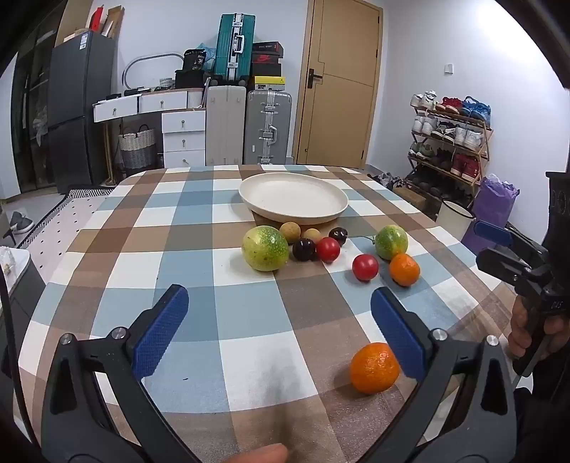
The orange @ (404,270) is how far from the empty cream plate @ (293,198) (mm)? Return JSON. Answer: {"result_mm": 299}
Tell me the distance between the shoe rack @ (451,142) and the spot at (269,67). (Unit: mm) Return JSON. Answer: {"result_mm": 1730}
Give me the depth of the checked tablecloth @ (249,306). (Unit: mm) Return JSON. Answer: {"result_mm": 222}
